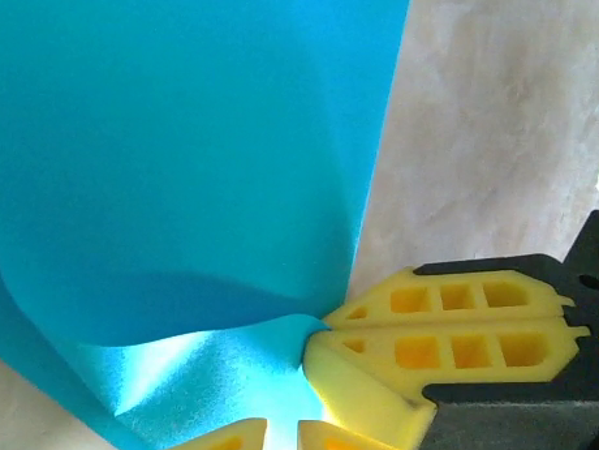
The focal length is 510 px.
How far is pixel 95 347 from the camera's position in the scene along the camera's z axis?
91 millimetres

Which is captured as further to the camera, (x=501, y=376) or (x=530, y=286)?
(x=530, y=286)

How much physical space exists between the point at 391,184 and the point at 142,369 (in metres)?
0.090

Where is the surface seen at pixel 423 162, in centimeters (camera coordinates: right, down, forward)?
(4.0, -2.0, 16.7)

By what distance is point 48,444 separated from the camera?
0.088 meters

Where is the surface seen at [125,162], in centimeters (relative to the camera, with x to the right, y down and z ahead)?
(-3.0, -1.1, 8.9)

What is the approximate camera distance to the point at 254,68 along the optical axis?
10.6 cm

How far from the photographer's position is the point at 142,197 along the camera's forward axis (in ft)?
0.304

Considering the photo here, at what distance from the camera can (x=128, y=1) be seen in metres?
0.083

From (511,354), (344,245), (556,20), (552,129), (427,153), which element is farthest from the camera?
(552,129)

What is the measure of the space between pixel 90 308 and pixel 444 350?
0.078 metres

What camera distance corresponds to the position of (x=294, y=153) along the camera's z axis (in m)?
0.120

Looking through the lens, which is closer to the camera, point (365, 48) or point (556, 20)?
point (365, 48)

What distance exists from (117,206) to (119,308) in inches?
0.76

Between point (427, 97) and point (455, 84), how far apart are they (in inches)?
0.68

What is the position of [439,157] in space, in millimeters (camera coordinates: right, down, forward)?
(47, -22, 174)

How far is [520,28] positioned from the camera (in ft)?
0.654

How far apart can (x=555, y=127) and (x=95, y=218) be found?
23.9 centimetres

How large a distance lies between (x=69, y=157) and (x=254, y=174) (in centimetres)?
4.1

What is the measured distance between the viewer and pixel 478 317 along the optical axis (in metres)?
0.125

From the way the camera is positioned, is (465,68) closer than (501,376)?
No

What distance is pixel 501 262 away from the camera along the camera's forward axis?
0.142m

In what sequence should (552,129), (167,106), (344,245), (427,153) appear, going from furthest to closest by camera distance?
1. (552,129)
2. (427,153)
3. (344,245)
4. (167,106)
